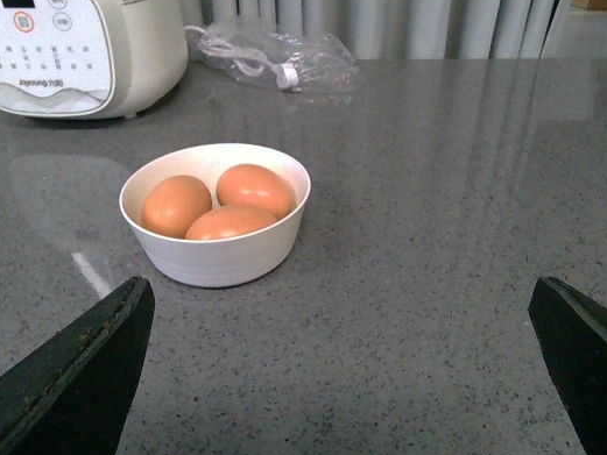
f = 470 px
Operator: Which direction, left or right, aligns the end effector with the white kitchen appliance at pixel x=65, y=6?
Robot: left
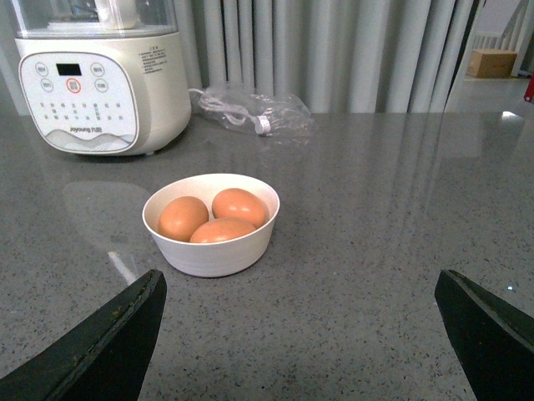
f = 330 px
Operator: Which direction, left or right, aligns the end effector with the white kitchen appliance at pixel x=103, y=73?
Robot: left
